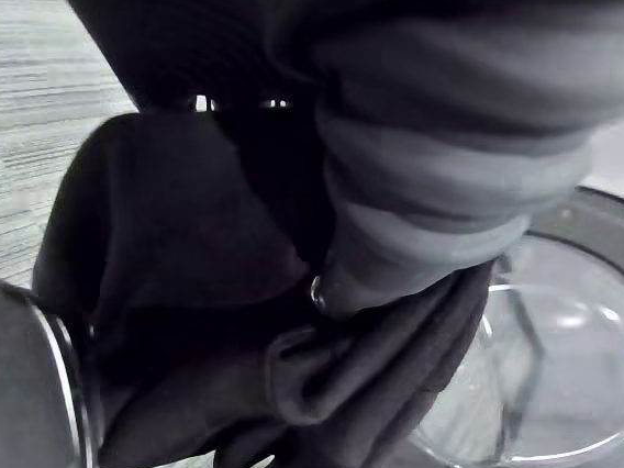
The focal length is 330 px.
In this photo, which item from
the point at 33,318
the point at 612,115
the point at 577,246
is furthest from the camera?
the point at 577,246

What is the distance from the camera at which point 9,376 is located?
7.6 cm

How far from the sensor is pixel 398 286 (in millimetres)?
81

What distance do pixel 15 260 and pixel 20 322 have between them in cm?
65.2

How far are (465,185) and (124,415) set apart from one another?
6.67 inches

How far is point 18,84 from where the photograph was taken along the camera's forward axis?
2.168 feet

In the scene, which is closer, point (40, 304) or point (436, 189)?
point (436, 189)

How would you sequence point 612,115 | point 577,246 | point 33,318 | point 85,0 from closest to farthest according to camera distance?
point 612,115, point 85,0, point 33,318, point 577,246

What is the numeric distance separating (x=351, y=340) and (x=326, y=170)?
0.050m

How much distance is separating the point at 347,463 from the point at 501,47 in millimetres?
116

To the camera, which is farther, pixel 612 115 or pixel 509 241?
pixel 509 241

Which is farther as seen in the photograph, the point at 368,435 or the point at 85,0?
the point at 368,435

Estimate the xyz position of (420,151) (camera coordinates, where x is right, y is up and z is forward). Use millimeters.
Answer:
(20, 15, 62)

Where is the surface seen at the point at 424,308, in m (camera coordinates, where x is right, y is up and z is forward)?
(0.034, -0.023, 0.099)

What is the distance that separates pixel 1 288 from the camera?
3.50 inches

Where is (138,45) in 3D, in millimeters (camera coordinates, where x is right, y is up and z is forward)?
(-37, 40, 74)

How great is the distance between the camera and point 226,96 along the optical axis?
97mm

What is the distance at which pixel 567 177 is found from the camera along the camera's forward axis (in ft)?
0.204

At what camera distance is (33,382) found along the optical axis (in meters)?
0.080

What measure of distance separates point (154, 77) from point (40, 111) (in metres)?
0.791

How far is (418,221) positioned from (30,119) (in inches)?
32.95

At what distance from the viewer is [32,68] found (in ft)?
2.251

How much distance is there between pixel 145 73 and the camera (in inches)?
3.20
